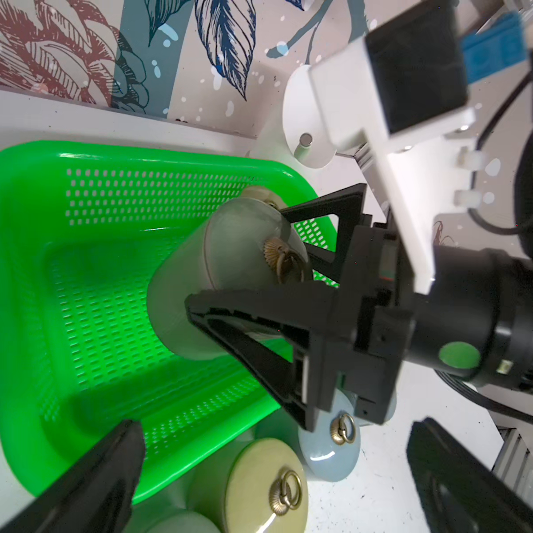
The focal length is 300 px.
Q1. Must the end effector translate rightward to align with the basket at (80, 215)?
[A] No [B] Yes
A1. A

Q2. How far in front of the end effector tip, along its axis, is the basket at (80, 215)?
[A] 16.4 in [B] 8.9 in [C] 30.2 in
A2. B

